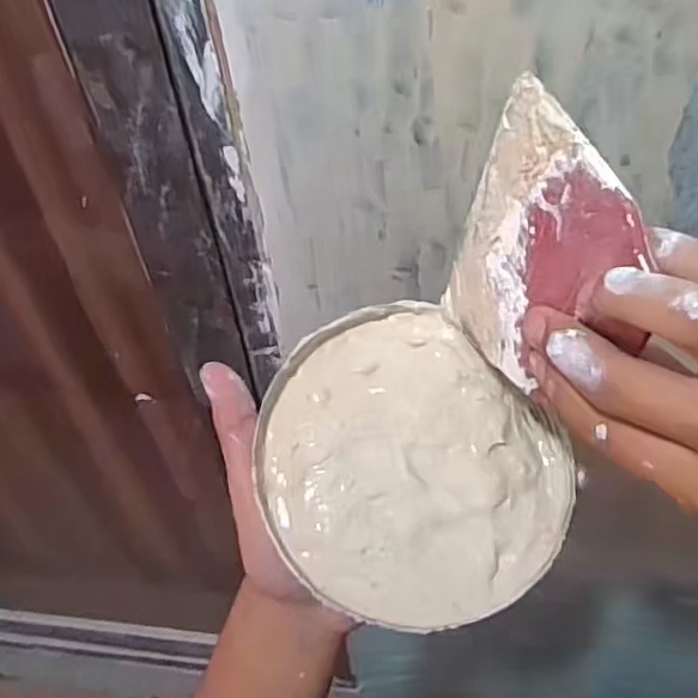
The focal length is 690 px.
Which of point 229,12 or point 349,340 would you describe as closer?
point 349,340

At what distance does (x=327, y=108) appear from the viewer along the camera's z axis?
463 mm

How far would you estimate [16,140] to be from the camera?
0.831 m

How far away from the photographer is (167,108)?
488 millimetres

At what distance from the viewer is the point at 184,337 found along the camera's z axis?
639mm

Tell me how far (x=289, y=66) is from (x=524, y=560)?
1.082ft

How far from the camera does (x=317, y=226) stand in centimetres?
52.4

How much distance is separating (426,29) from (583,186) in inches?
8.65

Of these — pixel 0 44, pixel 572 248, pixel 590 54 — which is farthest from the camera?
pixel 0 44

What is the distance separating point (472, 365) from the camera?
1.131 ft

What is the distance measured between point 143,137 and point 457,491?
349 mm

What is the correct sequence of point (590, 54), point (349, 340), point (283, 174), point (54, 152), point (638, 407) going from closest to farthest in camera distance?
1. point (638, 407)
2. point (349, 340)
3. point (590, 54)
4. point (283, 174)
5. point (54, 152)

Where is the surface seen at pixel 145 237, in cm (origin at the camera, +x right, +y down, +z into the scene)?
(-17.0, -9.3, 58.0)

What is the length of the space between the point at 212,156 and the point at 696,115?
1.059ft

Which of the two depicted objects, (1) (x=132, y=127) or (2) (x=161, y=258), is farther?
(2) (x=161, y=258)

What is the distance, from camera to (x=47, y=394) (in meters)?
1.251

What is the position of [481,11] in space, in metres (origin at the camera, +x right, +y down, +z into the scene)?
(0.077, -0.197, 0.404)

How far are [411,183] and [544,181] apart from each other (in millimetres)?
233

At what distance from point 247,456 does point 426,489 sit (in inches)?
3.37

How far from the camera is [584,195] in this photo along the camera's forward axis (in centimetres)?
24.7

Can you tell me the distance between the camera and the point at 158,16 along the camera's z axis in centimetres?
44.1

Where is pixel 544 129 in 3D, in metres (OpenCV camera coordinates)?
(0.072, -0.081, 0.256)

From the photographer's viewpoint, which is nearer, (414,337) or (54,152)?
(414,337)
